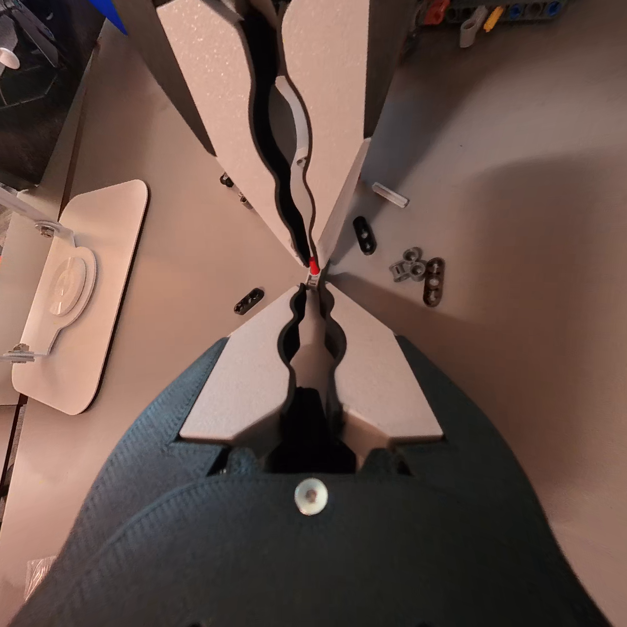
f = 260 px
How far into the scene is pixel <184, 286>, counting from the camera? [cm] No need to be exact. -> Approx. 21 cm
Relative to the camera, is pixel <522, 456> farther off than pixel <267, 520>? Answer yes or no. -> Yes
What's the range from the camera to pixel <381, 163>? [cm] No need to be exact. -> Approx. 15 cm
